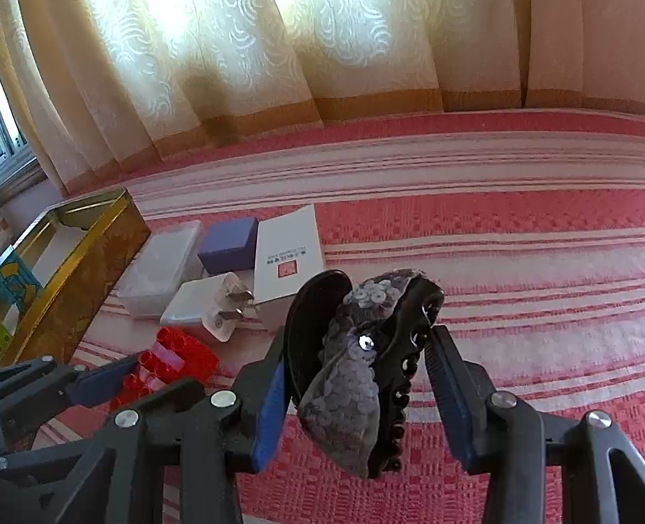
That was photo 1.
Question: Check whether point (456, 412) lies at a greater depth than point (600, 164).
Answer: Nope

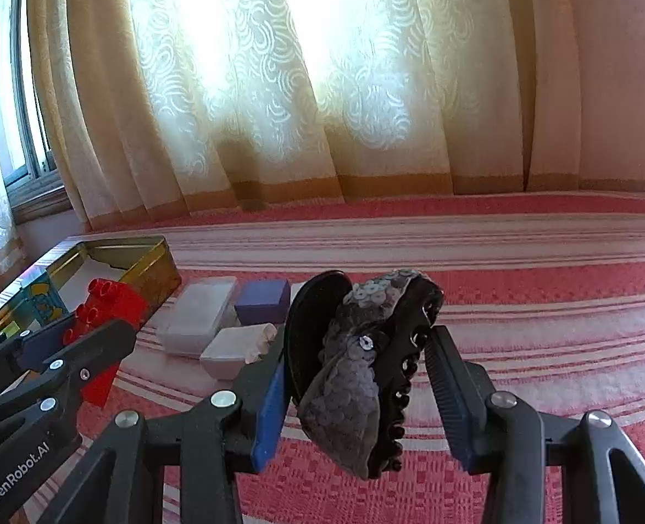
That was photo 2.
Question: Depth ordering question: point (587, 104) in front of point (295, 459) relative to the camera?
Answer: Nope

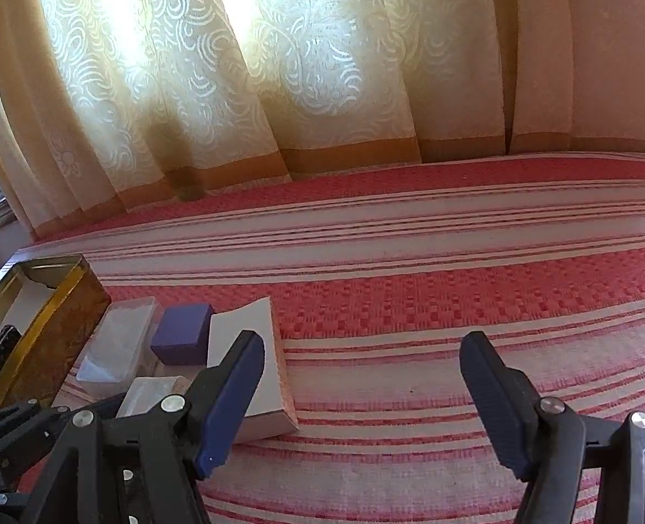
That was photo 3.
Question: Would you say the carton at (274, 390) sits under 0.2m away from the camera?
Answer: Yep

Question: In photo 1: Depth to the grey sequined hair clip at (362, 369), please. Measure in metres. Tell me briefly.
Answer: Maybe 0.093m.

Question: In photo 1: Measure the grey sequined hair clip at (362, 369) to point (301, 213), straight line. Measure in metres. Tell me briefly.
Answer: Best guess: 0.141m.

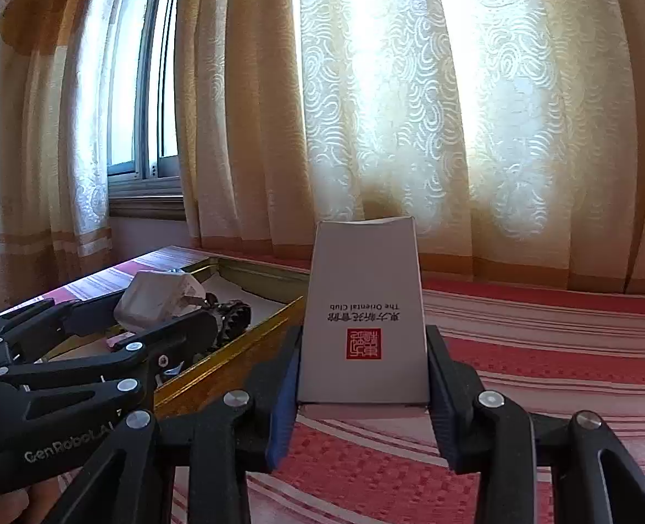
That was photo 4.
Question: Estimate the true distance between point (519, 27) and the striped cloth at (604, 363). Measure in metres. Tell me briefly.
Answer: That's roughly 0.421m.

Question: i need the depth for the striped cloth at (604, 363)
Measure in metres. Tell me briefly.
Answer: The depth is 0.233m.

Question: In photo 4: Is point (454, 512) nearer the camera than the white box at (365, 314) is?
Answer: Nope

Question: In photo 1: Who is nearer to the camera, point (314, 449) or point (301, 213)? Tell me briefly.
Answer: Point (314, 449) is nearer the lens.

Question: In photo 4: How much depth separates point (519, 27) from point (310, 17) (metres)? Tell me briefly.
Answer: Point (310, 17) is farther by 0.111m.

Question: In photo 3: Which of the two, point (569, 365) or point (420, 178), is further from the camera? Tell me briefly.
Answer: It's point (420, 178).

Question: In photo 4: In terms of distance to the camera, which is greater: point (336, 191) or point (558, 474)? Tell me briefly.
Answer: Probably point (336, 191).

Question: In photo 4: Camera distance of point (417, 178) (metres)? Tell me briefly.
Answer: Looks like 0.453m.

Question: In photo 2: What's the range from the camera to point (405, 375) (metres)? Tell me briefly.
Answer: Depth: 0.096m.

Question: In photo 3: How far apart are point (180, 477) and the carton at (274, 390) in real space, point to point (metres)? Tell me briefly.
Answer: My estimate is 0.092m.

